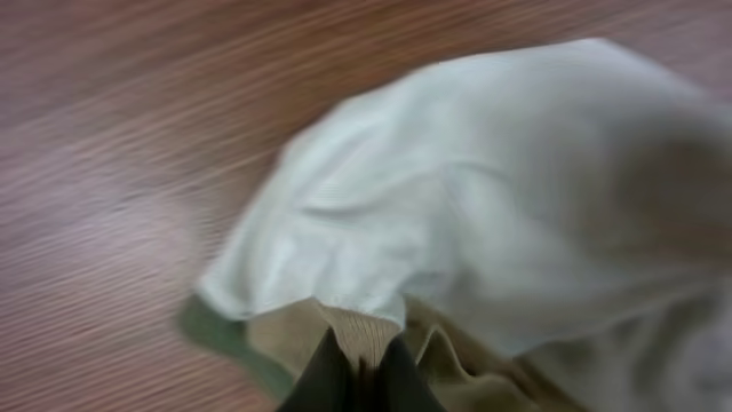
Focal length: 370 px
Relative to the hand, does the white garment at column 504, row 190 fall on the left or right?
I'm going with right.
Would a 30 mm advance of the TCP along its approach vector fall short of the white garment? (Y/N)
Y
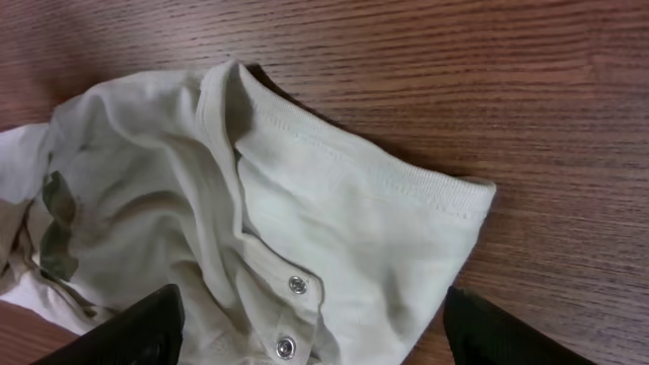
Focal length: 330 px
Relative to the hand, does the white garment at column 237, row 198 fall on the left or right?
I'm going with left.
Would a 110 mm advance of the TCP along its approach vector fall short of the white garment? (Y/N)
N
